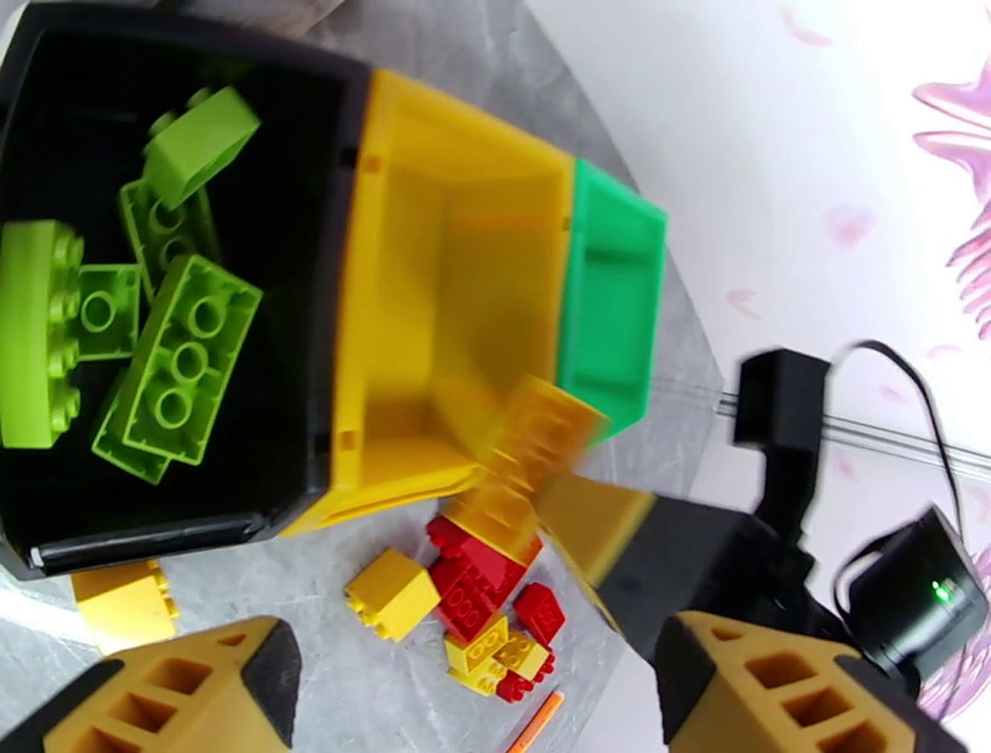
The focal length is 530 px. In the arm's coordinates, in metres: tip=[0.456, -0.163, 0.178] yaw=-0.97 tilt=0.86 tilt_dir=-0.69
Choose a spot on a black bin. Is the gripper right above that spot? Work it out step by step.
Black bin: pixel (297, 249)
Spot straight below the gripper: (192, 431)
Gap right in the image: about 0.025 m
Gap up in the image: about 0.072 m
Image right, in the arm's axes = (cos(yaw), sin(yaw)) = (cos(-0.97), sin(-0.97)) = (0.565, -0.825)
Image up, in the arm's axes = (-sin(yaw), cos(yaw)) = (0.825, 0.565)
Move = gap right * image right + gap up * image up = 0.025 * (0.565, -0.825) + 0.072 * (0.825, 0.565) = (0.074, 0.020) m
New position = tip + move = (0.456, -0.163) + (0.074, 0.020) = (0.530, -0.143) m
Distance to move = sqrt(0.074^2 + 0.020^2) = 0.077 m
Lined up (within 0.02 m)? 0.077 >= 0.02, so no
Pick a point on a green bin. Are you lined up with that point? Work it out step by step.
Green bin: pixel (615, 310)
Spot straight below the gripper: (192, 431)
Gap right in the image: about 0.265 m
Gap up in the image: about 0.031 m
Image right, in the arm's axes = (cos(yaw), sin(yaw)) = (cos(-0.97), sin(-0.97)) = (0.565, -0.825)
Image up, in the arm's axes = (-sin(yaw), cos(yaw)) = (0.825, 0.565)
Move = gap right * image right + gap up * image up = 0.265 * (0.565, -0.825) + 0.031 * (0.825, 0.565) = (0.175, -0.201) m
New position = tip + move = (0.456, -0.163) + (0.175, -0.201) = (0.631, -0.364) m
Distance to move = sqrt(0.175^2 + (-0.201)^2) = 0.267 m
Lined up (within 0.02 m)? 0.267 >= 0.02, so no
